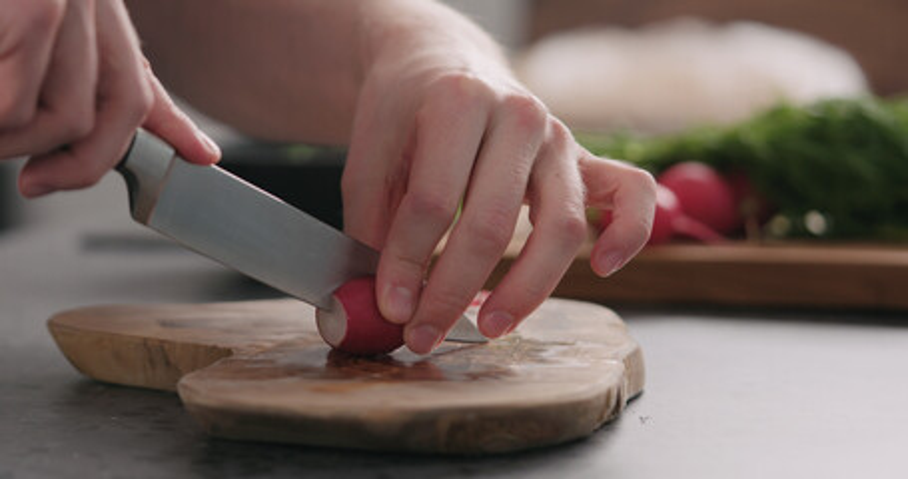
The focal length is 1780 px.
The depth of the knife is 25.1 inches.
In camera coordinates, the wooden cutting board near (360, 392) has a depth of 23.5 inches.
The knife is roughly 1.1 inches across.
The radish near (358, 322) measures 1.1 inches across.
As the crow flies, the knife near (248, 226) to the radish near (358, 322) is 2.1 inches.
